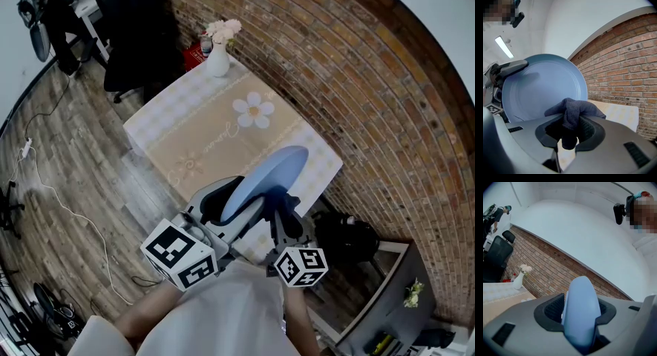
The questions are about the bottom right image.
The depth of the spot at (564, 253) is 81 cm.
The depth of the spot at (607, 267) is 64 cm.
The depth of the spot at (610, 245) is 68 cm.
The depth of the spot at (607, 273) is 63 cm.
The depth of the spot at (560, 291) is 71 cm.
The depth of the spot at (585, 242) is 69 cm.
